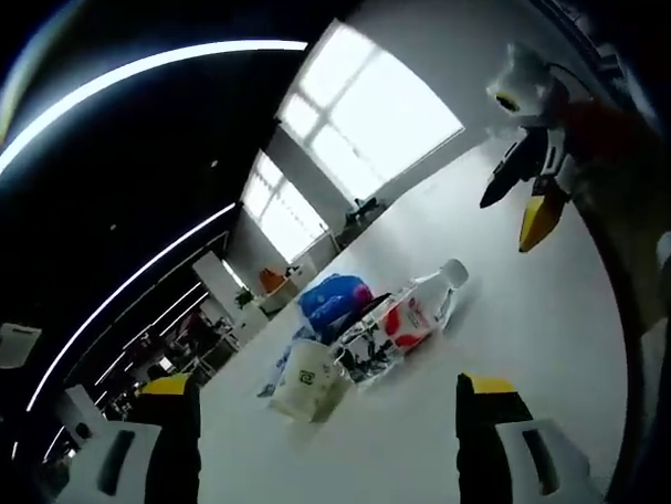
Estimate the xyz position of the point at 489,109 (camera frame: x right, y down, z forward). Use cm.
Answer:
(127.6, -121.8, 136.9)

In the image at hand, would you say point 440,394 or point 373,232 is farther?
point 373,232

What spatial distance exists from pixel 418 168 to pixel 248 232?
4.487 metres

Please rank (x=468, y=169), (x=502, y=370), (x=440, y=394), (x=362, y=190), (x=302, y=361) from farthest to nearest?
1. (x=362, y=190)
2. (x=468, y=169)
3. (x=302, y=361)
4. (x=440, y=394)
5. (x=502, y=370)

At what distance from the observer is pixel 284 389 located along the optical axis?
23.0cm

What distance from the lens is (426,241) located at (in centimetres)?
51.2

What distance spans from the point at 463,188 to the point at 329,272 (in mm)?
723

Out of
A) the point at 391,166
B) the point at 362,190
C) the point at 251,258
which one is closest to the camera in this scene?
the point at 391,166

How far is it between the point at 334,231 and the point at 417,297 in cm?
340.0

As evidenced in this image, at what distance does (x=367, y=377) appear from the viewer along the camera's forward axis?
0.234 meters

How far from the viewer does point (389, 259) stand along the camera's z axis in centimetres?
60.4

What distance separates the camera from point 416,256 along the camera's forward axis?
47.5 cm

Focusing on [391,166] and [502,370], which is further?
[391,166]

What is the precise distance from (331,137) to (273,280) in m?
2.403

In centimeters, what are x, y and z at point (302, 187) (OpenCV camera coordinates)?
(-51.2, -100.6, 351.6)

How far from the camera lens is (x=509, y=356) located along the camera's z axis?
13.1 centimetres

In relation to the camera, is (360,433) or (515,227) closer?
(360,433)

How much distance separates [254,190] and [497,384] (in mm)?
4914

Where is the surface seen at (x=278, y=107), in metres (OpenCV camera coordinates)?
(-0.811, -2.076, 2.816)

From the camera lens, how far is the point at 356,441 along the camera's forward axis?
0.528 ft

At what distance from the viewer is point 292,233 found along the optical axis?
451.5cm

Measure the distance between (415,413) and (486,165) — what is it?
838mm

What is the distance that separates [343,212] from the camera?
329.8cm
